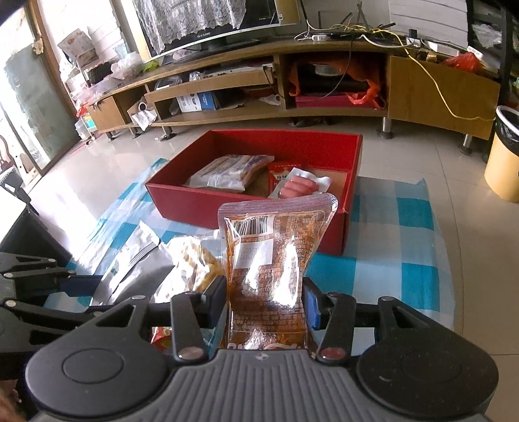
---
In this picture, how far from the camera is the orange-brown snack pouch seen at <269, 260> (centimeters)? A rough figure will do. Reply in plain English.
I'd say 14 centimetres.
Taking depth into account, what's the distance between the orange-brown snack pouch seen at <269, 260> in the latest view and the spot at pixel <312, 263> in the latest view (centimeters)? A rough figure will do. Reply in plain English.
Best guess: 15 centimetres.
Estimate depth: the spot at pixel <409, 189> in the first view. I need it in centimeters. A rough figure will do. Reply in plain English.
32 centimetres from the camera.
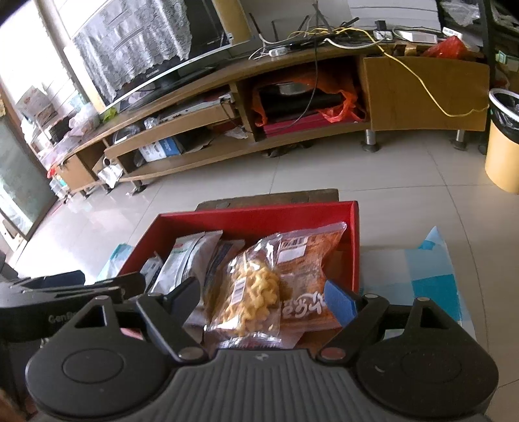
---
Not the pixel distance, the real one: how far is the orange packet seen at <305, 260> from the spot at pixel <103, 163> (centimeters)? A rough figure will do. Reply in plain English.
Roughly 133 centimetres in a straight line.
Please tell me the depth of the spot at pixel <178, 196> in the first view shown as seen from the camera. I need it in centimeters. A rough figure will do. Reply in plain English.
About 31 centimetres from the camera.
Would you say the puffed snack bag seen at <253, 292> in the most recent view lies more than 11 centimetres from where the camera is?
Yes
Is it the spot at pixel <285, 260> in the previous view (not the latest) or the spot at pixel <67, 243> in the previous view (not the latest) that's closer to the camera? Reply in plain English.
The spot at pixel <285, 260> in the previous view (not the latest), by the look of it.
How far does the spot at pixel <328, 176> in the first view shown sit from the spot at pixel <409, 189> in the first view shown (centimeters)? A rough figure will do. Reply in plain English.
Around 14 centimetres, point to point.
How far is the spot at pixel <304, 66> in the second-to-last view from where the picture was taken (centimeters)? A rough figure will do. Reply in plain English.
Somewhere near 78 centimetres.
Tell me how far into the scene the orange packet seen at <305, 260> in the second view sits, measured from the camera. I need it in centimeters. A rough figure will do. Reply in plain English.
I'd say 24 centimetres.
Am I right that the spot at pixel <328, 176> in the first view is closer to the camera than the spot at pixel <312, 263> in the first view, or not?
No
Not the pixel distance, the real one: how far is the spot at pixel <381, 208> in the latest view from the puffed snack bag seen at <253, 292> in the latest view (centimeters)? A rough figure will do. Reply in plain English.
Approximately 55 centimetres.
